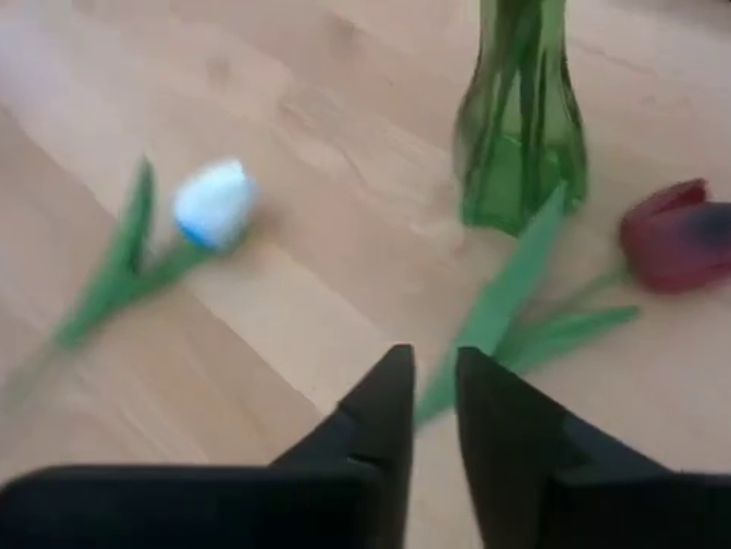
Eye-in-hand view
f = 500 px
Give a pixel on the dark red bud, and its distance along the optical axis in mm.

(690, 237), 180 mm

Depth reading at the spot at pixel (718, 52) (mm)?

It's about 243 mm away.

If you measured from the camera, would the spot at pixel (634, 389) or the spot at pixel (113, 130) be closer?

The spot at pixel (634, 389) sits closer.

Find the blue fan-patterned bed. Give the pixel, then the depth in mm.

I don't see any blue fan-patterned bed in this image.

